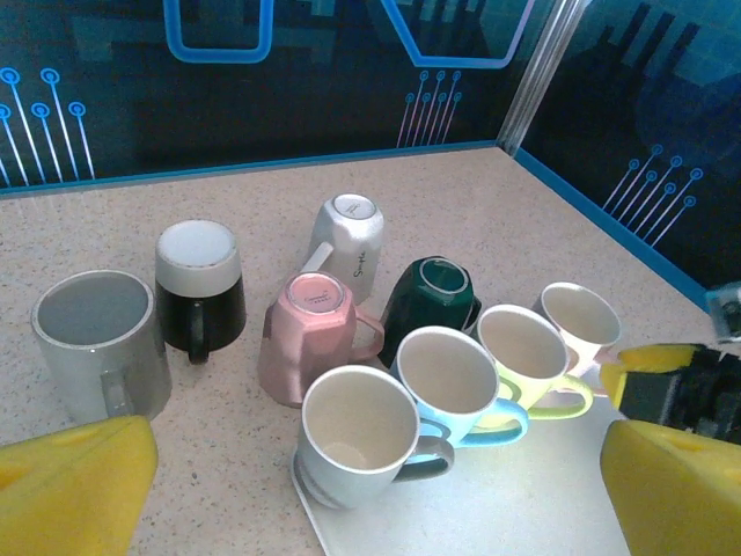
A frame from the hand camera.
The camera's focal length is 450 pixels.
- Which way along the image's horizontal axis does the dark mug located at (x=199, y=294) need to go to meet the pink mug located at (x=313, y=319)? Select left or right.
1) left 2) right
- 2) right
- Which side of the image would the dark mug located at (x=199, y=294) move toward on its way to the blue mug located at (x=448, y=373), the left or the right?
1) right 2) left
- 1) right
